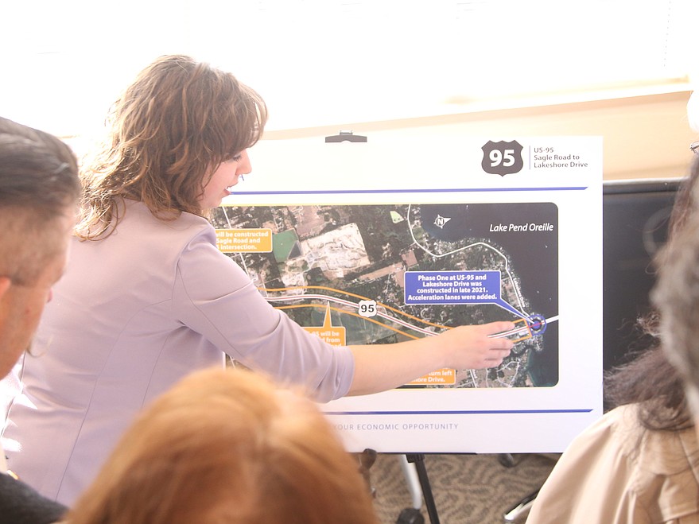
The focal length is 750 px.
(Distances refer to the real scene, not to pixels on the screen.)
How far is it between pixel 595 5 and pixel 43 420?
2.57 m

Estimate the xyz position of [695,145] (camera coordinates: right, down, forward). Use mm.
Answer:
(648, -217, 1401)

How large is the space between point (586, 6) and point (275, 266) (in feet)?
6.00

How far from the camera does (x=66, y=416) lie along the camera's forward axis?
150cm

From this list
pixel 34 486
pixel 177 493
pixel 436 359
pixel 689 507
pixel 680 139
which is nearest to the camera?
pixel 177 493

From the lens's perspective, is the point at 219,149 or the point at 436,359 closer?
the point at 219,149

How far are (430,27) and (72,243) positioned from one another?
202 cm

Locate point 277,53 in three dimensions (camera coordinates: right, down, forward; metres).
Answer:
(-0.30, -0.88, 3.18)

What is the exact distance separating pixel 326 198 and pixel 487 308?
0.53m

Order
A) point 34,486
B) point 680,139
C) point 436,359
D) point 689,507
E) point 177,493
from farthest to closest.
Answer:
1. point 680,139
2. point 436,359
3. point 34,486
4. point 689,507
5. point 177,493

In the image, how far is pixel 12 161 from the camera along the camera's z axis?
885mm

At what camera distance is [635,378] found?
3.69ft

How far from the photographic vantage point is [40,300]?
38.0 inches

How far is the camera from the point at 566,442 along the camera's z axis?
6.67 feet

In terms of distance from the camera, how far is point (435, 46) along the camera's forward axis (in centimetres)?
310

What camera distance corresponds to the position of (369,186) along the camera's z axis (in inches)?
80.6

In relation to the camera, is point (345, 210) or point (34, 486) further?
point (345, 210)

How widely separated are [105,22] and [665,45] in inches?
90.4

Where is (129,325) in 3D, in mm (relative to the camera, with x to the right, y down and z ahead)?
(-431, 125, 1485)

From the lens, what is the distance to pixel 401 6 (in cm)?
308

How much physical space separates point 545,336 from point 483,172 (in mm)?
478

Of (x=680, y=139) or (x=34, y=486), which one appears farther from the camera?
(x=680, y=139)

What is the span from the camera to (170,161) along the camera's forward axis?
156cm
